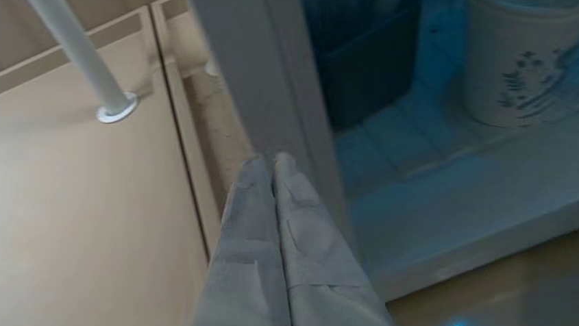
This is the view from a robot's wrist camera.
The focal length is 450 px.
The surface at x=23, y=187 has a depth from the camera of 20.7 in.
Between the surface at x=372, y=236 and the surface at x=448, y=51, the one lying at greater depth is the surface at x=448, y=51.
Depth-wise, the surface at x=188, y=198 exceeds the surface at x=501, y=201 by 5.6 in.
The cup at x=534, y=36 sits 10.8 in from the camera.
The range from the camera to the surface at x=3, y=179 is 21.6 in.
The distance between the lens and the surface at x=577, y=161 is 12.2 in.
